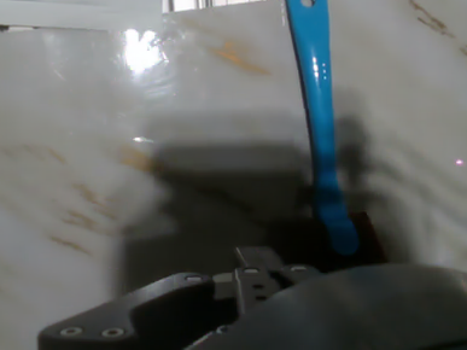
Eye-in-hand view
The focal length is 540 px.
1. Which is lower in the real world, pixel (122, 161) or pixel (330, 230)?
pixel (122, 161)
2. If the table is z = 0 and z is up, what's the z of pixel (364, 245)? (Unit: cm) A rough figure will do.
2
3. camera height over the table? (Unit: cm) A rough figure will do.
37
